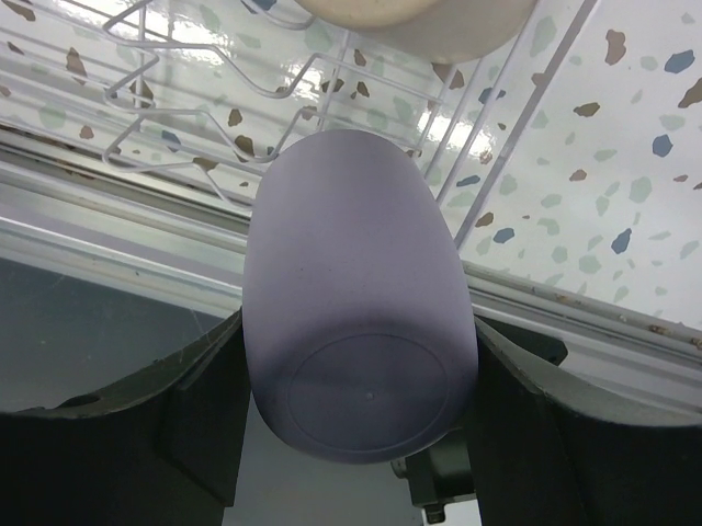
Q1. Judging by depth only, is point (181, 77) nearer to the viewer than point (105, 327)? Reply YES or NO.
A1. YES.

Q2. Distance between point (181, 77) and point (667, 60) please
A2. It comes to 11.6 in.

Q3. Out of point (102, 130) and point (315, 163), which one is the farther away?
A3. It would be point (102, 130).

Q4. Point (448, 161) — depth?
A4. 11.5 in from the camera.

